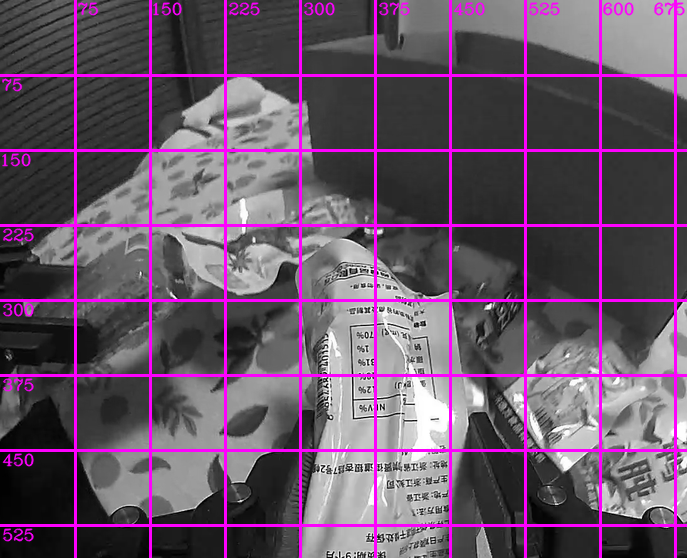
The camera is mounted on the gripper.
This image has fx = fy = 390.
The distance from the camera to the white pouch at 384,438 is 87 millimeters.
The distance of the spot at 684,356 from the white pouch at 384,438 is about 218 millimeters.
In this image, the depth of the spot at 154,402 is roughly 183 millimeters.
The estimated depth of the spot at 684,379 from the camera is 157 millimeters.
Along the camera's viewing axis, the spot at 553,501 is 59 millimeters out.
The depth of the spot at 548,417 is 146 millimeters.
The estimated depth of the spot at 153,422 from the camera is 173 millimeters.
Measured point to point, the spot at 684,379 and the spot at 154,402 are 306 millimeters apart.
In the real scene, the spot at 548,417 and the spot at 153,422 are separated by 193 millimeters, point to point.
